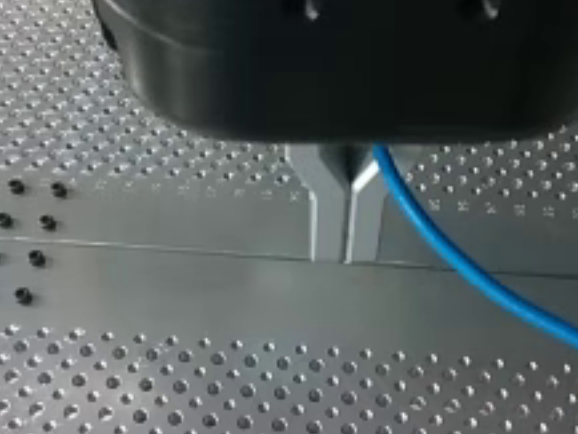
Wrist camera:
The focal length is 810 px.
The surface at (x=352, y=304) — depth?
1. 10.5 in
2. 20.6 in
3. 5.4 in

2.

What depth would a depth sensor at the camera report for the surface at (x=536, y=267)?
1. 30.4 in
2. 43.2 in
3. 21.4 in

3.

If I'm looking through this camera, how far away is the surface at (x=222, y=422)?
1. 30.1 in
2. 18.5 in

2.

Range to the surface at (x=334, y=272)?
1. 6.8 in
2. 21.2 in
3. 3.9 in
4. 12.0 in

2.

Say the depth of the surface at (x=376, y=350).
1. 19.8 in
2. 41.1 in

1.

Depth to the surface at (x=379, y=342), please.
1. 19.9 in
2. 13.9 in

1.

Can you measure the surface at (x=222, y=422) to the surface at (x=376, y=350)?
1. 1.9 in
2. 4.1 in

2.

